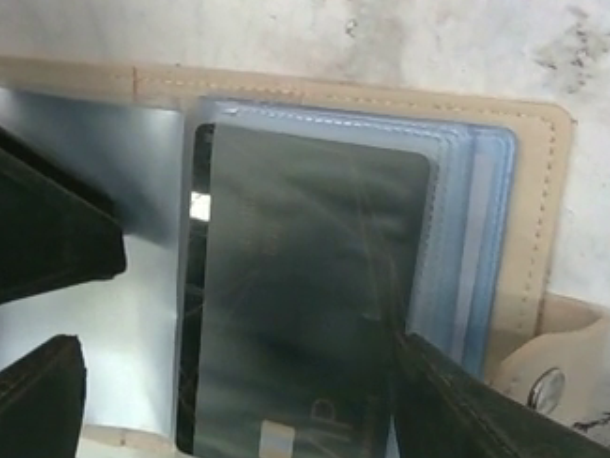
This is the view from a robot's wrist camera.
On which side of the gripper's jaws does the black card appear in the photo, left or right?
Right
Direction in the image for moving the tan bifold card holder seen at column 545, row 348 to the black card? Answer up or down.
Up
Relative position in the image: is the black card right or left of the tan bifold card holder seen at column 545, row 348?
Left
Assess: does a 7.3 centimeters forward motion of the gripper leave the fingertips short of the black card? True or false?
False
